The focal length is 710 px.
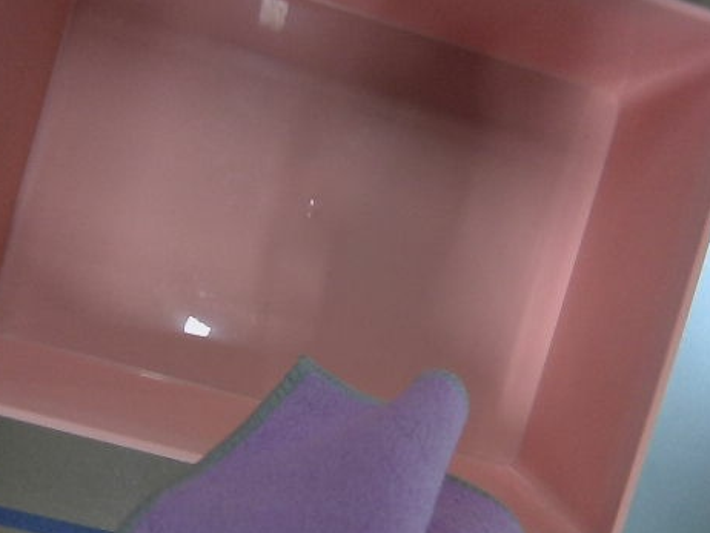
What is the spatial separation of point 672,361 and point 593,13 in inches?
6.36

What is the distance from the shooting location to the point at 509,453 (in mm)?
402

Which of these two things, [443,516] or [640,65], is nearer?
[443,516]

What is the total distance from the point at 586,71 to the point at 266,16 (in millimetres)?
173

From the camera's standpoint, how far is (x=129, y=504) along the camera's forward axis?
37.7 centimetres

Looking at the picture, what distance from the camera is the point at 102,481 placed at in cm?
37.5

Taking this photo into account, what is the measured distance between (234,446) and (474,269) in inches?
8.93

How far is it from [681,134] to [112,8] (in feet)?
0.957

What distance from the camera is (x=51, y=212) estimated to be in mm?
369

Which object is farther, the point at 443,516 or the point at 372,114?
the point at 372,114

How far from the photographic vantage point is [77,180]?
1.217 ft

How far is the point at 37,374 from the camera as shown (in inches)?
12.98

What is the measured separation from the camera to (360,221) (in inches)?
15.34

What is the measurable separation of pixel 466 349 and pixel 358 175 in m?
0.113

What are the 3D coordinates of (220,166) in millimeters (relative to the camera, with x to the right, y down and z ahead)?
(-72, -54, 380)

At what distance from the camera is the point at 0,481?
0.369 meters

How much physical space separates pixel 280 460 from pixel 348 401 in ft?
0.102

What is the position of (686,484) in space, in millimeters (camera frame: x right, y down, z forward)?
(532, 351, 1153)

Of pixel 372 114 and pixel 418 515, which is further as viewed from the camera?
pixel 372 114

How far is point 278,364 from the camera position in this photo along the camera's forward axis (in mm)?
385

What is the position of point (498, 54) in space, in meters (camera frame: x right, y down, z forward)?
(0.078, -0.115, 0.393)
